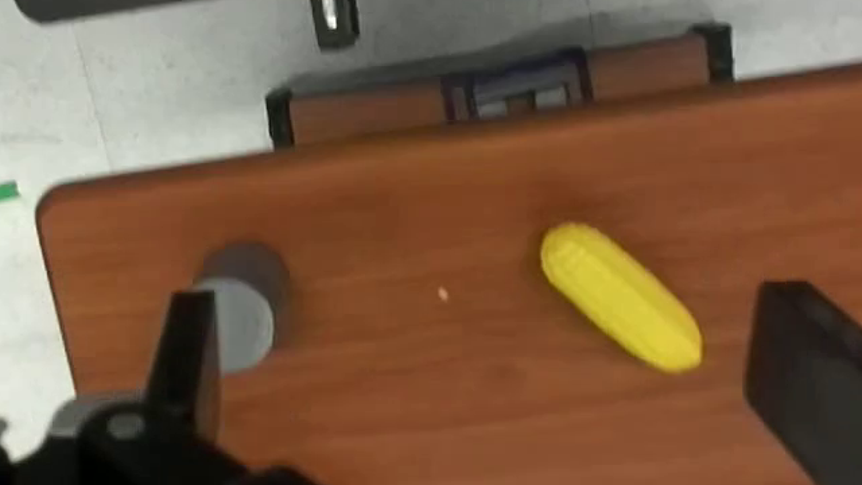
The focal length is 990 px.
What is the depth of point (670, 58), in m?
1.057
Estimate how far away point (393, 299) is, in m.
0.467
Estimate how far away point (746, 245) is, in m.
0.446
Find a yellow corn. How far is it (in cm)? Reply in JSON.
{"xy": [620, 295], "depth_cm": 42.8}
